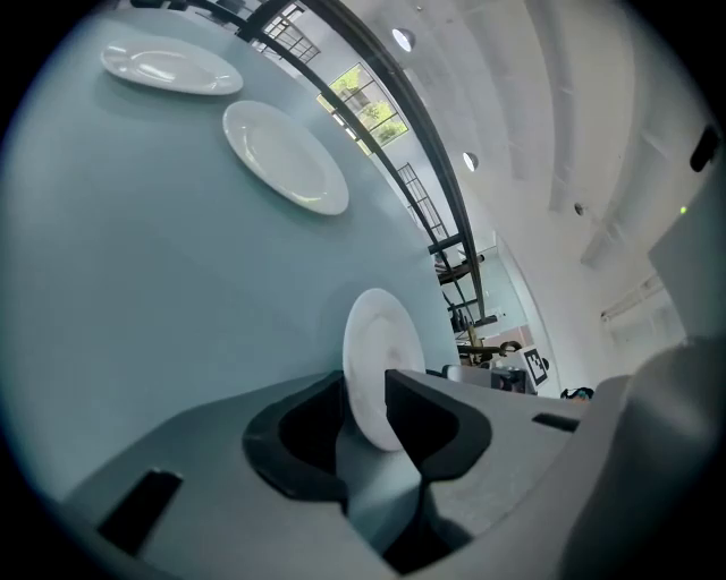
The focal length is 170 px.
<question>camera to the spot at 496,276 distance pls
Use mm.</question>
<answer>The estimated depth of the spot at 496,276 from the camera is 5019 mm.</answer>
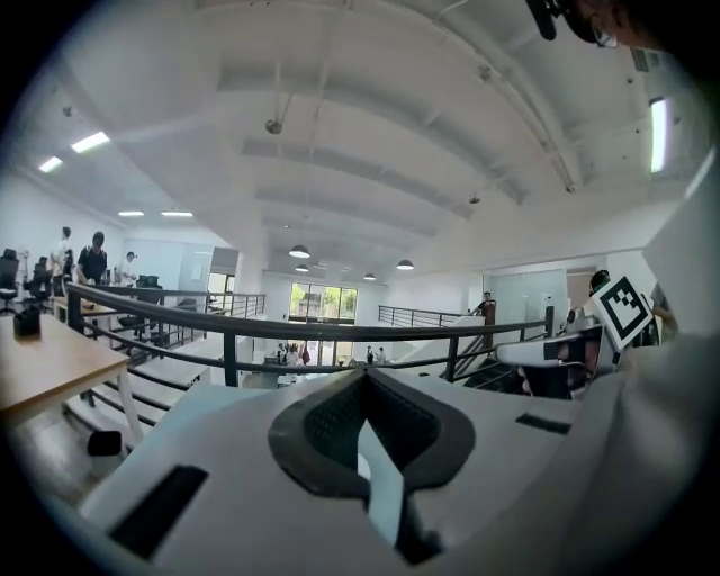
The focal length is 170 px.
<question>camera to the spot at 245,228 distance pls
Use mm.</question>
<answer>The estimated depth of the spot at 245,228 from the camera is 4050 mm.</answer>
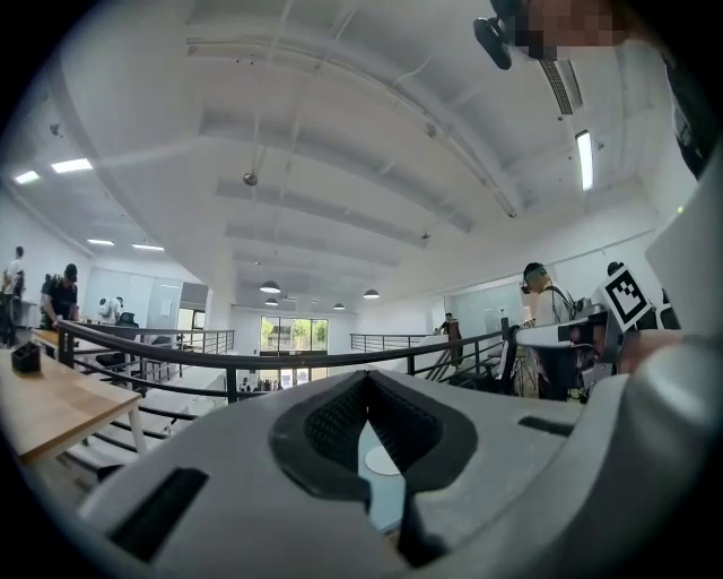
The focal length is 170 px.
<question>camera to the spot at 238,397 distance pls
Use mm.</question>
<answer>The estimated depth of the spot at 238,397 from the camera is 812 mm.</answer>
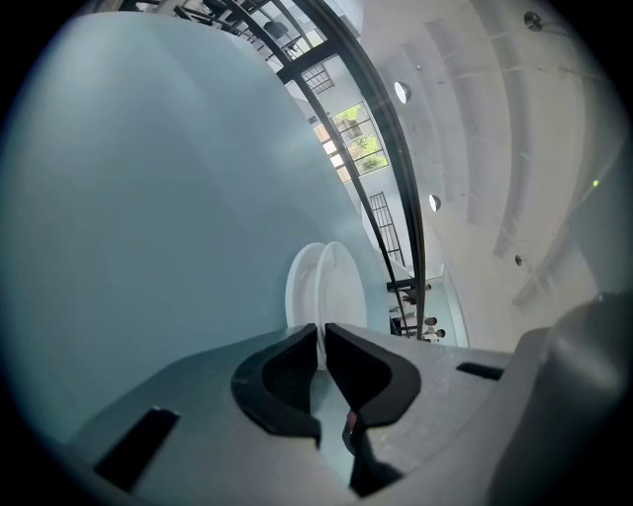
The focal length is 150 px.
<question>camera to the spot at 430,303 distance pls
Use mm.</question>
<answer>The estimated depth of the spot at 430,303 from the camera is 4818 mm.</answer>
